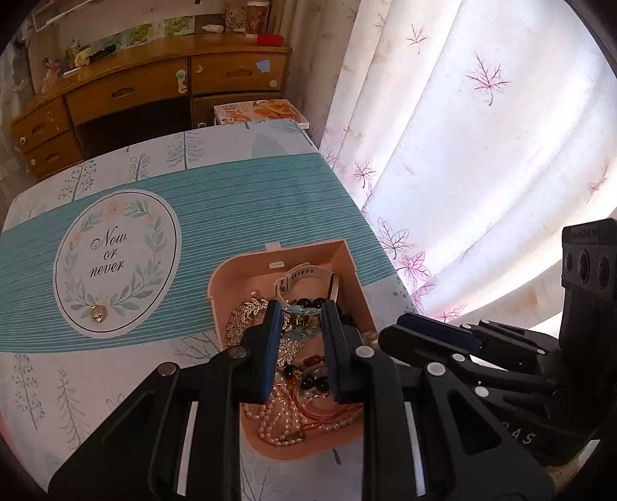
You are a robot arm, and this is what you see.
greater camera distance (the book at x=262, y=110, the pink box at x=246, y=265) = The book
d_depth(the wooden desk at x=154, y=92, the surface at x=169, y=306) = 350 millimeters
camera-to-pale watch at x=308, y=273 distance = 241 millimeters
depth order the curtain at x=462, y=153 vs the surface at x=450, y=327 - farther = The curtain at x=462, y=153
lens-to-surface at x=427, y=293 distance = 354 millimeters
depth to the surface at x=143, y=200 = 257 millimeters
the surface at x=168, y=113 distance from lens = 642 millimeters
